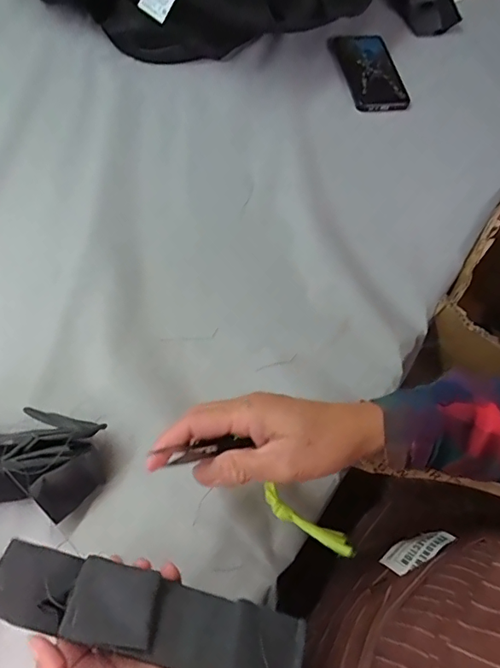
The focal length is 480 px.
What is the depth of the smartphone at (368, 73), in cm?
67.0
